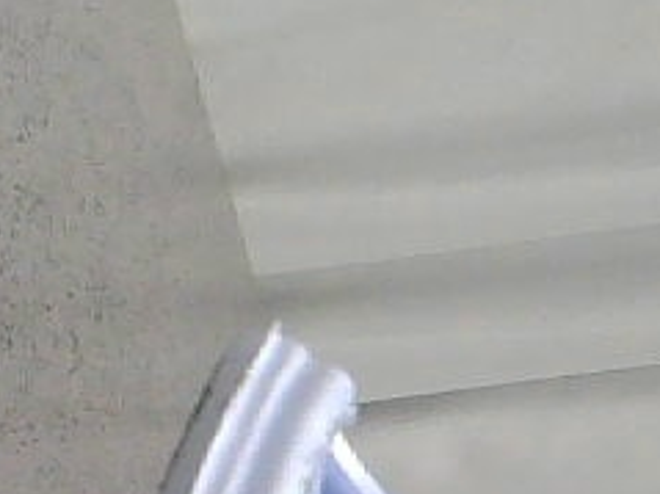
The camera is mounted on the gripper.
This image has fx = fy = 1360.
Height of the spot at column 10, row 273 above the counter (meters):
0.00
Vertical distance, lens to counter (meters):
0.15
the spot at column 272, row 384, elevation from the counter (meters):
0.13
